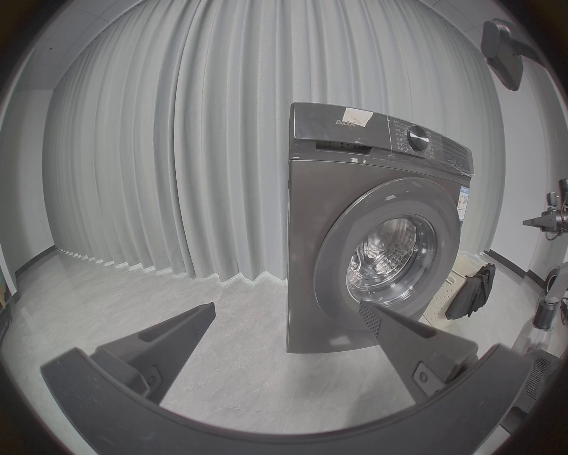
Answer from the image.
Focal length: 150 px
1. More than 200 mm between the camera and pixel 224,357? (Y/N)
Y
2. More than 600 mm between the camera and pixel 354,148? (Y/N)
N
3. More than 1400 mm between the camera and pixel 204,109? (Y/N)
N
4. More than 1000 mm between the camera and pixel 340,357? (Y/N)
N
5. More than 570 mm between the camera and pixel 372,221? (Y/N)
N
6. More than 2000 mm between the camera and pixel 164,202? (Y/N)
N
